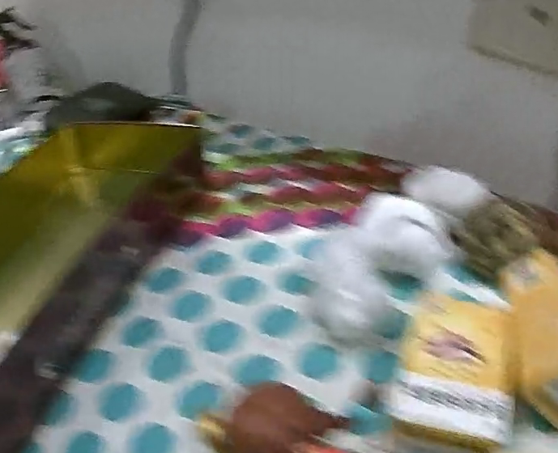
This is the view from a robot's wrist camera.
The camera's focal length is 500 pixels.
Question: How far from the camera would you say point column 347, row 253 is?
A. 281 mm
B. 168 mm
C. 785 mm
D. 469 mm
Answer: A.

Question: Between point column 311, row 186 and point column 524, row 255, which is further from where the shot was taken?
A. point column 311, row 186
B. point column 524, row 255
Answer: A.

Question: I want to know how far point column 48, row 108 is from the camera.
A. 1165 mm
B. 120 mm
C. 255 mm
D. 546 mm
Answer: D.

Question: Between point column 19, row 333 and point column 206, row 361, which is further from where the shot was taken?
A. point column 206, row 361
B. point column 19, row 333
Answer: A.

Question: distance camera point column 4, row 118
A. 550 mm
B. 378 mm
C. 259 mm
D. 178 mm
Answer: A.

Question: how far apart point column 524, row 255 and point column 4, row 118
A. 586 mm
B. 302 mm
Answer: A.

